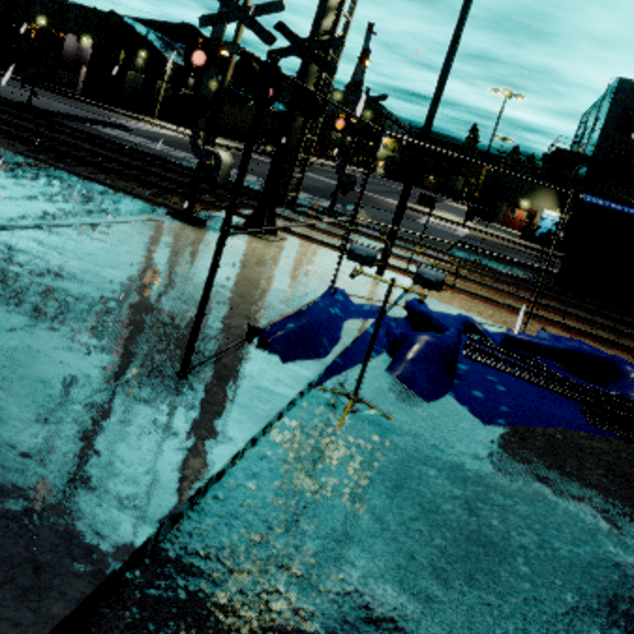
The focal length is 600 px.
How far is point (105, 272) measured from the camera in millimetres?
8069

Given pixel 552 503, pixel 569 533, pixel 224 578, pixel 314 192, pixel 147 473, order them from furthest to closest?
pixel 314 192
pixel 552 503
pixel 569 533
pixel 147 473
pixel 224 578

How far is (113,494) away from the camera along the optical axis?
160 inches

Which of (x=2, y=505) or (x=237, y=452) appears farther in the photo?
(x=237, y=452)

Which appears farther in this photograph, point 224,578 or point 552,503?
point 552,503

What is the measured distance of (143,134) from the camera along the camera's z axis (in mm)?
36080

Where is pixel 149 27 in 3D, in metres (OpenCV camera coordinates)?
(-16.03, -27.65, 53.49)

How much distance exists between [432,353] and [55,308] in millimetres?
4696

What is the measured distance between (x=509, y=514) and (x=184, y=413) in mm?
3004

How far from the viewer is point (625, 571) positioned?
5.45 meters

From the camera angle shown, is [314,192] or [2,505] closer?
[2,505]

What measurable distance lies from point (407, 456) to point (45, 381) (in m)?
3.37

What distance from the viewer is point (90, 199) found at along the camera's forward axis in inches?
527

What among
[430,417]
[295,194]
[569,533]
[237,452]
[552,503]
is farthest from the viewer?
[295,194]

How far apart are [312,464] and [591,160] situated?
47877 mm

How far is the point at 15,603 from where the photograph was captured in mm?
3152

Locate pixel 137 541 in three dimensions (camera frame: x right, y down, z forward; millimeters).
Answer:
(-1033, 1254, 3772)

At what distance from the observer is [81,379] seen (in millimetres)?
5270

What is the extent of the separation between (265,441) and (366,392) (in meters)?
2.07

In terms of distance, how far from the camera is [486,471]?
638 cm

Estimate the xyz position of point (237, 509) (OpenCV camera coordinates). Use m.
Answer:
(-0.56, 1.32, 4.58)

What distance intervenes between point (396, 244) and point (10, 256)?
13.2 meters

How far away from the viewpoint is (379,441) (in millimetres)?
6267
